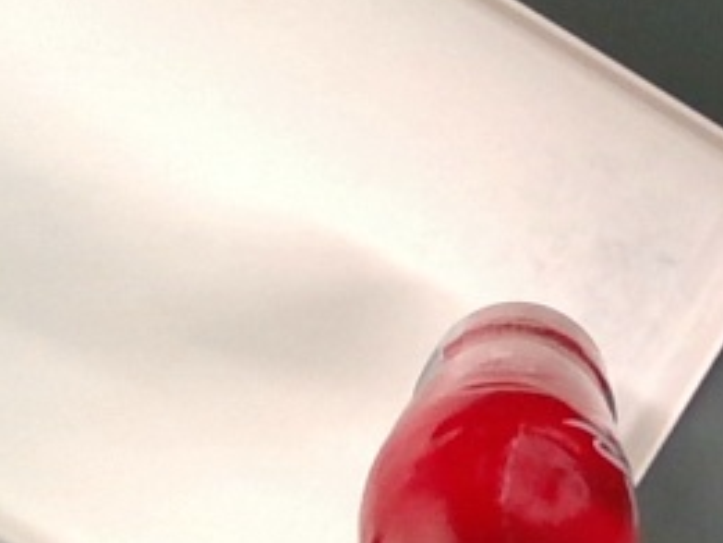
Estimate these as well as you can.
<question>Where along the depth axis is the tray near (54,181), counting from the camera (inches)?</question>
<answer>16 in</answer>
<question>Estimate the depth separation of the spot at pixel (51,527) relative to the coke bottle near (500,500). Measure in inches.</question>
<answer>10 in</answer>
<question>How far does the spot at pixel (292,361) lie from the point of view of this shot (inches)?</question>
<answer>16 in</answer>
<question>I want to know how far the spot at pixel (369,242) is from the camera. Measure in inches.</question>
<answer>16 in</answer>
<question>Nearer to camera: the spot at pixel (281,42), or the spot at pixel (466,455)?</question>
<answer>the spot at pixel (466,455)</answer>
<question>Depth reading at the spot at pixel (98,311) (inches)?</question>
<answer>16 in</answer>
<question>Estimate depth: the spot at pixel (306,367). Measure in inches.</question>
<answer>16 in</answer>
